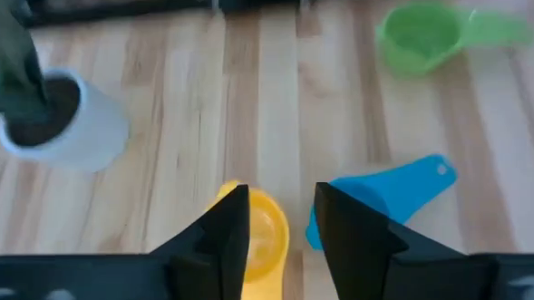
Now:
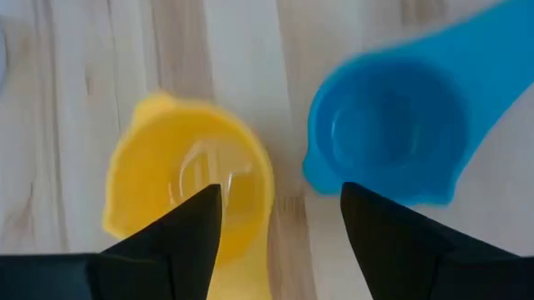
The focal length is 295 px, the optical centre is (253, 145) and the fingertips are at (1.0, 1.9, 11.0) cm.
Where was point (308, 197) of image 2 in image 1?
[306, 252]
